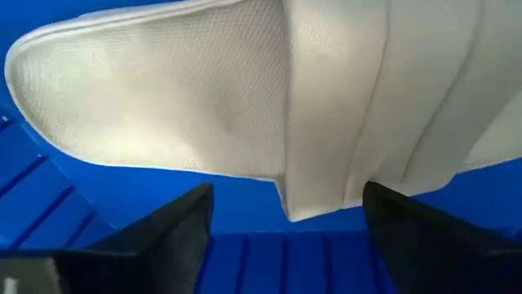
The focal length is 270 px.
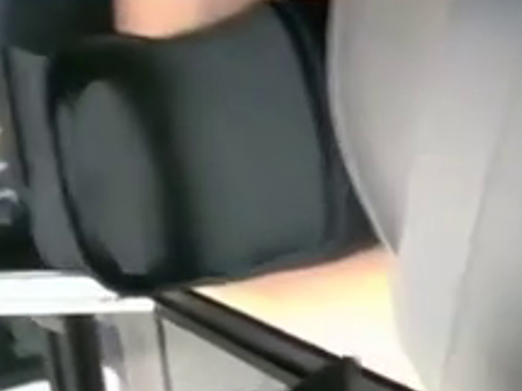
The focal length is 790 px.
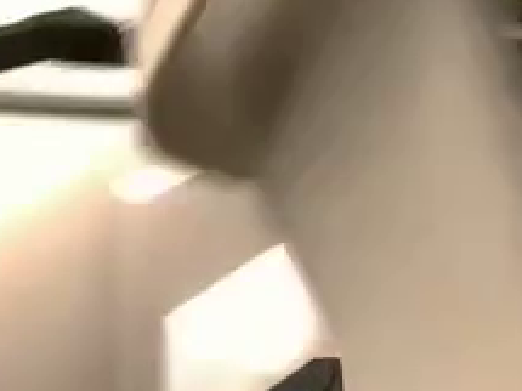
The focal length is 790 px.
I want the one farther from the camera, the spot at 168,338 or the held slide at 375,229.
The spot at 168,338
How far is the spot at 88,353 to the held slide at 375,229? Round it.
310 cm
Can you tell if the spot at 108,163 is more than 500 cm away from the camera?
No
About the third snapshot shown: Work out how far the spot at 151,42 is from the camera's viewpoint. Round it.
23 cm
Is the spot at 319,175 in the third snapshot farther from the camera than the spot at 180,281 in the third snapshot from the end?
Yes
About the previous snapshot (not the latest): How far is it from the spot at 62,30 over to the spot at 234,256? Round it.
17 cm
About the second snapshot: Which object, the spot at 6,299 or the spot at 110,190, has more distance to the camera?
The spot at 6,299
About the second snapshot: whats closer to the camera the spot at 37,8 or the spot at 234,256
The spot at 234,256
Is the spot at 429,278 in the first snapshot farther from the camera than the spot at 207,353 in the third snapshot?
No
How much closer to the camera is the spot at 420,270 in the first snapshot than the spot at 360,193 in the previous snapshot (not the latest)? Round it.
14 cm
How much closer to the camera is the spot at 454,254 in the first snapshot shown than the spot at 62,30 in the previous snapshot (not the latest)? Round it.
34 cm
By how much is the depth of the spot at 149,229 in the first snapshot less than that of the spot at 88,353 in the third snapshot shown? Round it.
310 cm
